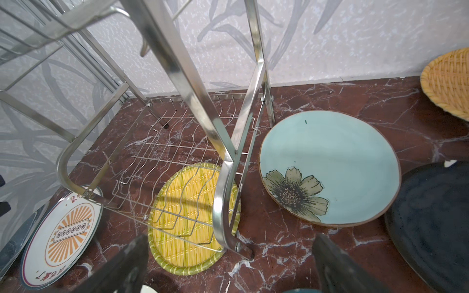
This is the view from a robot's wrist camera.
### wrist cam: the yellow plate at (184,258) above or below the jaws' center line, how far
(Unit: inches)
6.9 in down

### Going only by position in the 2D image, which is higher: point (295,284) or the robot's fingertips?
the robot's fingertips

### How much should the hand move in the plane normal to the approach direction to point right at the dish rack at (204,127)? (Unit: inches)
0.7 in to the left / 1.6 in up

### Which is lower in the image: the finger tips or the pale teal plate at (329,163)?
the finger tips

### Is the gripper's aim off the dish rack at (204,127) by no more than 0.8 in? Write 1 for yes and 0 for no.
0

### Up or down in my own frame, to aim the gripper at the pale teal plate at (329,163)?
down

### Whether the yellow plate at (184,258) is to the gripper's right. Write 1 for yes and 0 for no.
0

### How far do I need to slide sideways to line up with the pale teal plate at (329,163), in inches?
6.9 in to the right

